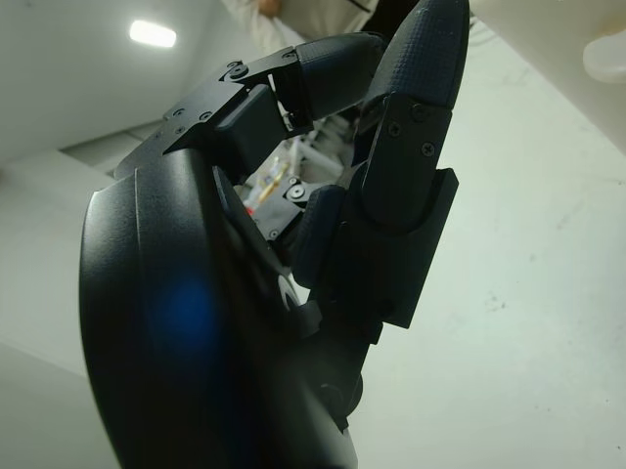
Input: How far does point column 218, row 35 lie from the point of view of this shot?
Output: approximately 122.9 inches
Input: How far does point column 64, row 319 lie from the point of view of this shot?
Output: approximately 65.8 inches
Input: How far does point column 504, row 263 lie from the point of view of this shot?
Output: approximately 8.9 inches
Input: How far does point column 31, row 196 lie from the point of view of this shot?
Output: approximately 87.5 inches
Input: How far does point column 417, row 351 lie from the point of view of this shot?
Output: approximately 10.1 inches
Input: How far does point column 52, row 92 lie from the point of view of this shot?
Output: approximately 92.8 inches
